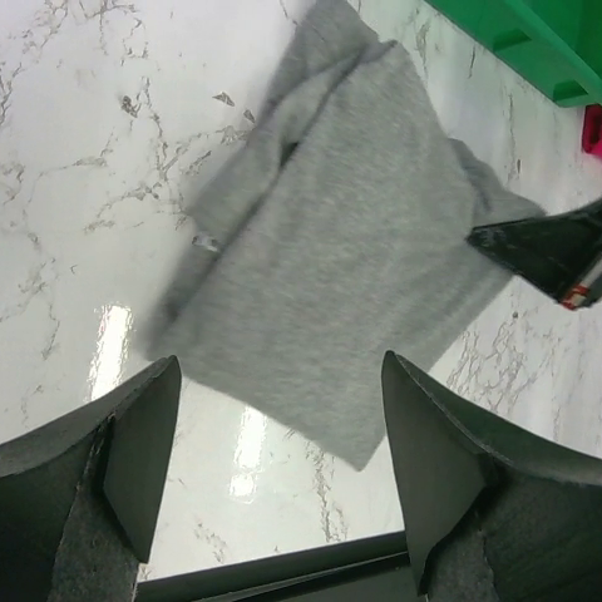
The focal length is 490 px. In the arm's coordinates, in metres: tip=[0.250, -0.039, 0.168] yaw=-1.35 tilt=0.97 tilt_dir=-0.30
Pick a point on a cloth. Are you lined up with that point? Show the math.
Cloth: pixel (340, 262)
Spot straight below the gripper: (114, 317)
Offset right in the picture ≈ 0.137 m
Offset up in the picture ≈ 0.031 m
Picture right, in the arm's axes = (cos(yaw), sin(yaw)) = (cos(-1.35), sin(-1.35)) = (0.219, -0.976)
Picture up, in the arm's axes = (-sin(yaw), cos(yaw)) = (0.976, 0.219)
Move = offset right * picture right + offset up * picture up = 0.137 * (0.219, -0.976) + 0.031 * (0.976, 0.219) = (0.060, -0.127) m
Goal = tip + move = (0.250, -0.039) + (0.060, -0.127) = (0.310, -0.166) m
Length of the move = sqrt(0.060^2 + (-0.127)^2) = 0.140 m
Lined up (within 0.02 m)? 0.140 >= 0.02, so no
